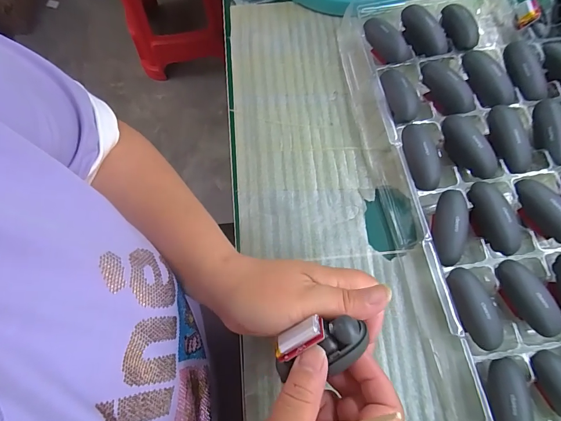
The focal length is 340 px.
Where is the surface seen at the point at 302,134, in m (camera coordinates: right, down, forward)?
(0.024, -0.081, 0.371)

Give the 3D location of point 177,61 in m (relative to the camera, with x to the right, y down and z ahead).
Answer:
(-0.354, -0.513, 1.181)

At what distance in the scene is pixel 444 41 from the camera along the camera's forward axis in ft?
1.190

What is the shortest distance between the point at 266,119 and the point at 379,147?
12.4 cm

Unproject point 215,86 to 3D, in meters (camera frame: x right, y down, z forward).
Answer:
(-0.238, -0.453, 1.252)

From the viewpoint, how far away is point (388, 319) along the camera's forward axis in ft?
1.014

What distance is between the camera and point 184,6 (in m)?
1.356

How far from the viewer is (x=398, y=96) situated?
1.114ft

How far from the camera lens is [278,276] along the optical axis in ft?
0.752

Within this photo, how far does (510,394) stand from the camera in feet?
0.829

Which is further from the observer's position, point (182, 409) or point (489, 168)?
point (489, 168)

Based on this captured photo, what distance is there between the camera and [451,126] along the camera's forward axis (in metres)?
0.330

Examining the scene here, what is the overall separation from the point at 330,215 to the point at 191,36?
1018mm

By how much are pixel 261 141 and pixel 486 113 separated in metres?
0.225

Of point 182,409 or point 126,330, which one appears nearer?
point 126,330

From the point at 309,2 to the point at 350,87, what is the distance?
0.406ft

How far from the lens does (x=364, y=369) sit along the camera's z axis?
21.8cm

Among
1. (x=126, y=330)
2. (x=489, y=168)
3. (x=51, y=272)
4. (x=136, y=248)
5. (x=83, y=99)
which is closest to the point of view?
(x=51, y=272)

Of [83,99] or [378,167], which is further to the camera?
[378,167]

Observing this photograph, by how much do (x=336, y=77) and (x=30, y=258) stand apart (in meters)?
0.340

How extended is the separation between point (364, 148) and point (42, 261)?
0.972 feet

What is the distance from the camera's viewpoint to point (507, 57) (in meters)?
0.358

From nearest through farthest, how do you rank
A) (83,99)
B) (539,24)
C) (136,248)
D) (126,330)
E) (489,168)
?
1. (126,330)
2. (136,248)
3. (83,99)
4. (489,168)
5. (539,24)
